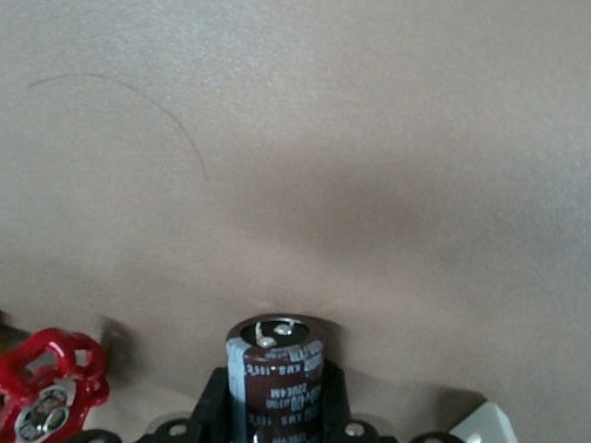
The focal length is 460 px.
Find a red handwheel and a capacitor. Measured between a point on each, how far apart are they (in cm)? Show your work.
Red handwheel: pixel (27, 405), depth ≈ 12.8 cm
Capacitor: pixel (275, 402), depth ≈ 13.1 cm
Offset in the image plane ≈ 7.0 cm
Depth offset = 13.1 - 12.8 = 0.3 cm
Distance = √(offset in the image plane² + depth offset²) = √(7.0² + 0.3²) = 7.0 cm
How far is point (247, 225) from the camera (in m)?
0.149
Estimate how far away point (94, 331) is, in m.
0.165
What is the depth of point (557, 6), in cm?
12.4
